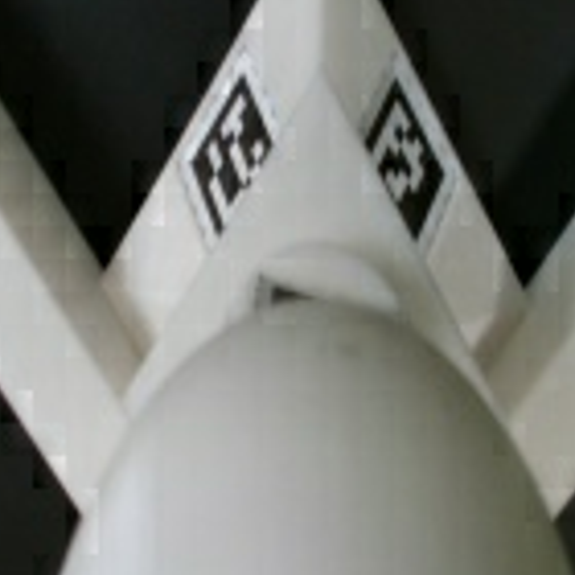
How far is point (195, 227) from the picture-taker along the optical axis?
18.0 cm

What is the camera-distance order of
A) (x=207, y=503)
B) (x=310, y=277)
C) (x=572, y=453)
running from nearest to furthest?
1. (x=207, y=503)
2. (x=310, y=277)
3. (x=572, y=453)

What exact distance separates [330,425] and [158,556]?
0.018m

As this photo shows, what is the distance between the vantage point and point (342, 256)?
4.92 inches

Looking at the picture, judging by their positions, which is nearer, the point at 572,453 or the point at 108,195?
the point at 572,453

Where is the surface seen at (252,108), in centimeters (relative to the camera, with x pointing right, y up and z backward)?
(-0.9, 2.7, -17.4)

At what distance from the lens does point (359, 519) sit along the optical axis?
2.39 inches

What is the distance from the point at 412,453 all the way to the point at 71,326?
4.77 inches

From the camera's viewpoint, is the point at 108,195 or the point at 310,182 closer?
the point at 310,182

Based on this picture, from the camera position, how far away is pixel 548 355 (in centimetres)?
16.6

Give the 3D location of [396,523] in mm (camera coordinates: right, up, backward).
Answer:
(10, -13, -61)

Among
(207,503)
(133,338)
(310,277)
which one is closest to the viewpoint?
(207,503)

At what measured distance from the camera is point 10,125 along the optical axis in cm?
18.5

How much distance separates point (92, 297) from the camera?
179 millimetres

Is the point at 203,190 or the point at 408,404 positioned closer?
the point at 408,404

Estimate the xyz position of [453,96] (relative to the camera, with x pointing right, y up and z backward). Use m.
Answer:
(0.047, 0.030, -0.183)

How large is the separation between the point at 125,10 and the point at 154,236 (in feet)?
0.116

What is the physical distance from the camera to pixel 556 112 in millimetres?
183

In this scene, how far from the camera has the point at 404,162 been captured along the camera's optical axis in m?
0.171

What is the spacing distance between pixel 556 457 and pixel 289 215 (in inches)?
3.39

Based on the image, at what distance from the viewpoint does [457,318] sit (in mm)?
175

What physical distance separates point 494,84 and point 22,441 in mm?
153
